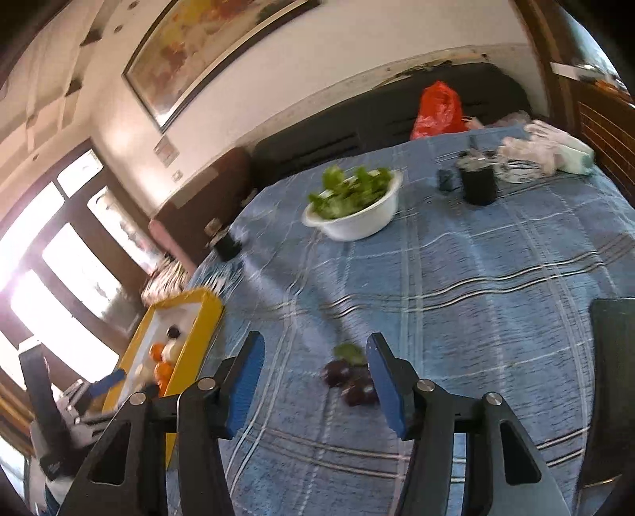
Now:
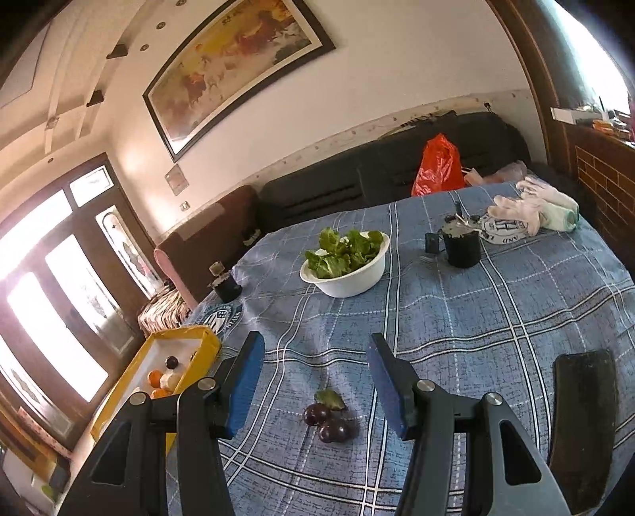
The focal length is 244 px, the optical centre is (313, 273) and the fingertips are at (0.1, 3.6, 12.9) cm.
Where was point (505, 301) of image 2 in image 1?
[531, 239]
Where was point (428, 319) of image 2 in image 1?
[453, 257]
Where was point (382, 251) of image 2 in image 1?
[393, 188]
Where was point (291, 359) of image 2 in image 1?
[302, 312]
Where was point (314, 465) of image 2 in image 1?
[339, 434]
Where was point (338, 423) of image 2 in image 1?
[363, 381]
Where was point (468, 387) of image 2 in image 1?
[507, 332]
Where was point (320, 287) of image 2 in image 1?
[327, 231]
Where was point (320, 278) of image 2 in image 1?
[327, 219]
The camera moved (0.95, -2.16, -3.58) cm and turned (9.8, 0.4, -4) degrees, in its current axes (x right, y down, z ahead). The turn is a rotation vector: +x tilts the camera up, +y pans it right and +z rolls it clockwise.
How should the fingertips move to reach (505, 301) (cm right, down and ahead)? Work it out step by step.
In image 1: (531, 239)
Lens distortion: too large to triangulate
Depth: about 22.3 cm
Right of the camera: about 22.7 cm
Down from the camera: about 3.3 cm
Offset = (right, down, depth) - fingertips = (22.7, 3.3, 22.3) - (0.1, 3.6, 12.9) = (22.6, -0.3, 9.4) cm
If I closed now, would that point be between the fingertips? no
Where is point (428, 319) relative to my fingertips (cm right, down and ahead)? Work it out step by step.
In image 1: (453, 257)
Lens distortion: too large to triangulate
Depth: about 26.4 cm
Right of the camera: about 13.6 cm
Down from the camera: about 5.4 cm
Offset = (right, down, depth) - fingertips = (13.6, 5.4, 26.4) - (0.1, 3.6, 12.9) = (13.5, 1.8, 13.5) cm
If I closed now, would that point be between the fingertips? no
